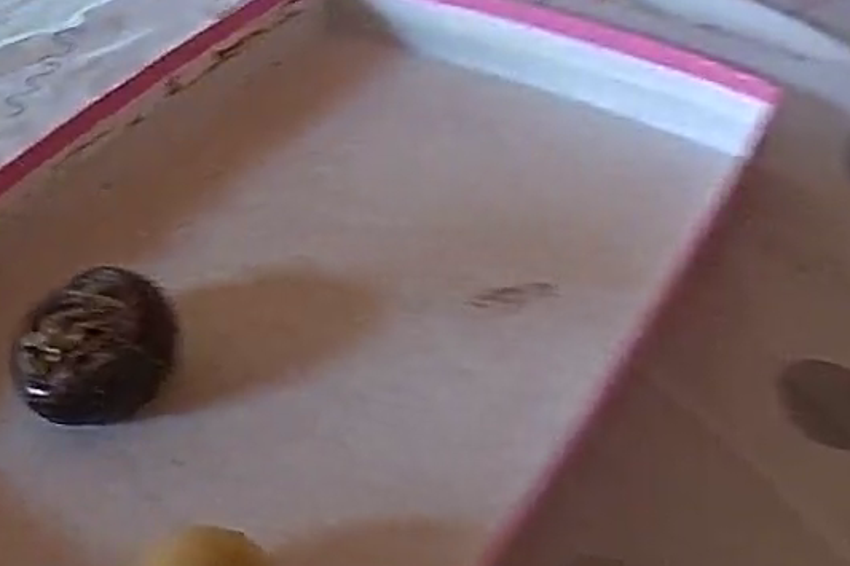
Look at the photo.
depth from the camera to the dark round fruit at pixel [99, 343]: 234 mm.
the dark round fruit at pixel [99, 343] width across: 44 mm.
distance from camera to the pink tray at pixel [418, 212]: 296 mm.
